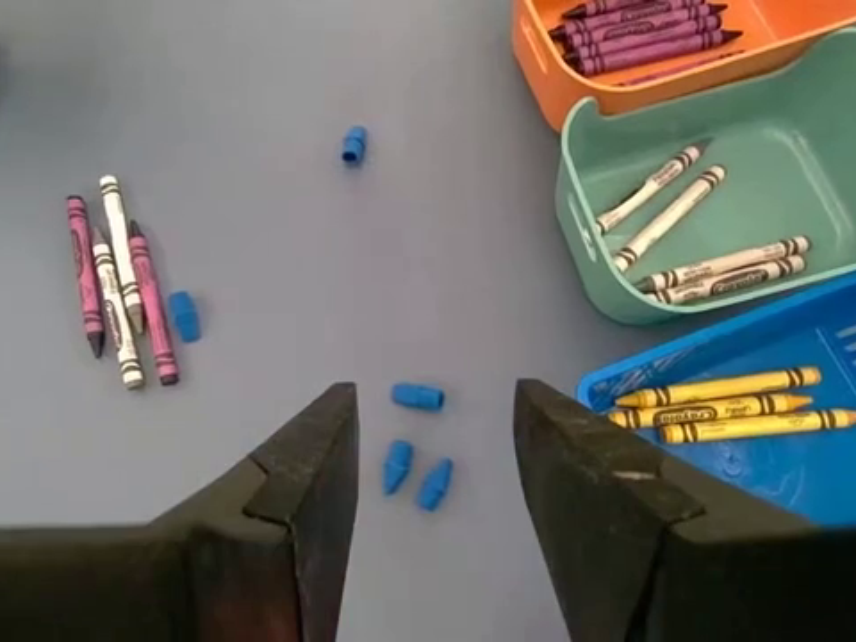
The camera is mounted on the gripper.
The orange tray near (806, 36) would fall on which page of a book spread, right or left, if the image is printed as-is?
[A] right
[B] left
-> [A]
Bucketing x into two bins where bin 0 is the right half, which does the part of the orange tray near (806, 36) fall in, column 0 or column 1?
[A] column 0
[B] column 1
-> [A]
